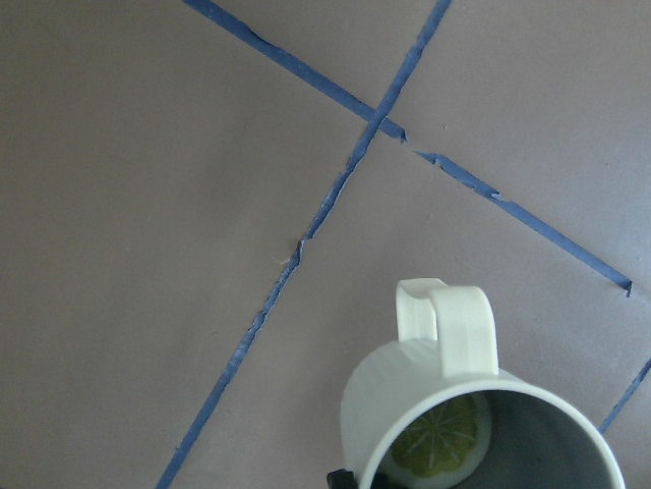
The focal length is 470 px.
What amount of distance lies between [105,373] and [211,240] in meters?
0.133

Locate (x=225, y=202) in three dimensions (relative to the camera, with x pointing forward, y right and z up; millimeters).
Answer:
(347, -74, 33)

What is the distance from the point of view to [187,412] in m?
0.390

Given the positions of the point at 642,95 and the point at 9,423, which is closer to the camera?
the point at 9,423

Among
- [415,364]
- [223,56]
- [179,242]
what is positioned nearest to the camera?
[415,364]

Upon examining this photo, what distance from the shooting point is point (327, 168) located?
14.03 inches

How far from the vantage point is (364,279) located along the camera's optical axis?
390 mm

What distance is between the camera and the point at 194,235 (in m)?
0.350

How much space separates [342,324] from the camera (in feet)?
1.309

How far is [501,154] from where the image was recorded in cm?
38.3

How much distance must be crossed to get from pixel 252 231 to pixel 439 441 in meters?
0.210

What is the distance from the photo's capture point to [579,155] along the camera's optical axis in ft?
1.312

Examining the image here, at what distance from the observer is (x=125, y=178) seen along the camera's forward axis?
1.074 ft

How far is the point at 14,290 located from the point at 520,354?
0.427 m

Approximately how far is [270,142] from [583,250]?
0.298m

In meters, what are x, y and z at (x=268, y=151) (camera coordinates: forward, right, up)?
(0.343, -0.042, 0.069)

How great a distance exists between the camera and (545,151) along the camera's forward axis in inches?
15.41

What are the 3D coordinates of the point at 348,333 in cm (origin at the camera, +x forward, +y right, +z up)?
(40.3, 1.9, -7.3)

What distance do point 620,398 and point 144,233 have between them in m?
0.501

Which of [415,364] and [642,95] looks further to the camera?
[642,95]

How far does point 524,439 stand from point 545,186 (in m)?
0.273

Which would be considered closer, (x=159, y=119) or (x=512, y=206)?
(x=159, y=119)

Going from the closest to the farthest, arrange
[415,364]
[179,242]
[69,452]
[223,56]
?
[415,364]
[223,56]
[179,242]
[69,452]
